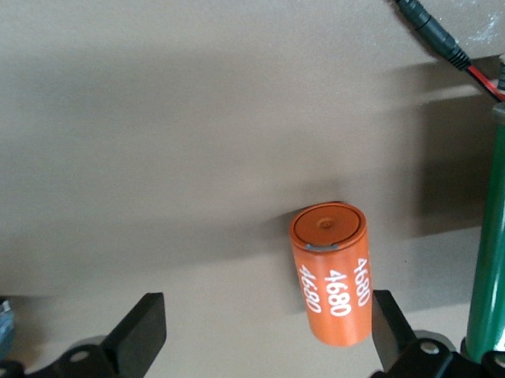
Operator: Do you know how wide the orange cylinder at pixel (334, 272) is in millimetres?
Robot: ~42 millimeters
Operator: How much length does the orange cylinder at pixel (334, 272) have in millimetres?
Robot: ~90 millimeters
